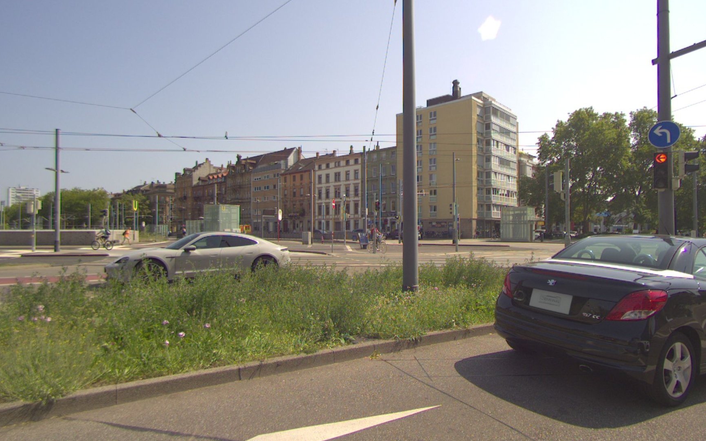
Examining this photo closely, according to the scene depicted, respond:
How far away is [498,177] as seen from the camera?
71607mm

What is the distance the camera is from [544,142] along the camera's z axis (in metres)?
68.9

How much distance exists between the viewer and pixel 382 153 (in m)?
79.4

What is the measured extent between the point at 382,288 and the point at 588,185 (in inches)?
2521

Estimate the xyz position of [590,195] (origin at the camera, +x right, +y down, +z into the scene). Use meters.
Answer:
(36.14, -3.60, 60.58)

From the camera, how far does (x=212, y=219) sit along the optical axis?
47.7 m

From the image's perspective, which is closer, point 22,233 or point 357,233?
point 357,233

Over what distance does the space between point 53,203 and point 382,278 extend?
2505 cm

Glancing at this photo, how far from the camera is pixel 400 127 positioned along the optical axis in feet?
24.2

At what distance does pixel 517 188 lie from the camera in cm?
6686

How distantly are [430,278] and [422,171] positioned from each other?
65.9m

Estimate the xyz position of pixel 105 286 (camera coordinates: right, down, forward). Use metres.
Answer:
(-3.46, 0.89, 5.63)

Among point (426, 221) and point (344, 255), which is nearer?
point (344, 255)

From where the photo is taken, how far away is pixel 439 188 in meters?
70.2

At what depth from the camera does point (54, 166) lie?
79.6ft

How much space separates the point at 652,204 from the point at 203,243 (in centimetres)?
6897

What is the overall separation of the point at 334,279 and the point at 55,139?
25.3 metres

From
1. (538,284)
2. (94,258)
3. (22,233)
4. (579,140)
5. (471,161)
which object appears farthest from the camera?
(471,161)

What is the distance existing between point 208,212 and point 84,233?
1401 centimetres

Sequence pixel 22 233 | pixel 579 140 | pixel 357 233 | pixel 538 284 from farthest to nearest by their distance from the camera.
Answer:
pixel 579 140, pixel 22 233, pixel 357 233, pixel 538 284

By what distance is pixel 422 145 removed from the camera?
72.6m

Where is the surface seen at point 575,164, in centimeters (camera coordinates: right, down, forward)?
(3384, -826, 6077)
